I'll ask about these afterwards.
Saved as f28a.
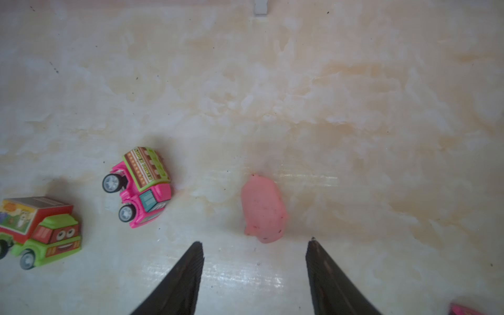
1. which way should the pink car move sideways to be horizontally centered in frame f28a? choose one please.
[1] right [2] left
[1] right
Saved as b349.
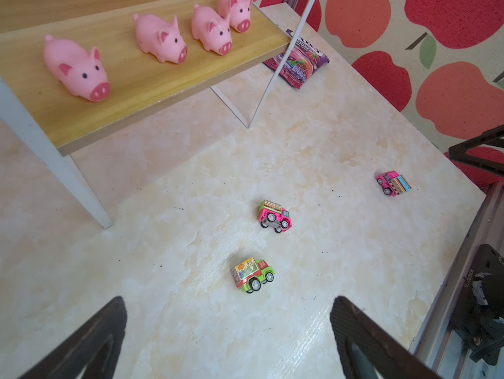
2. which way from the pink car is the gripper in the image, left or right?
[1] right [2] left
[2] left
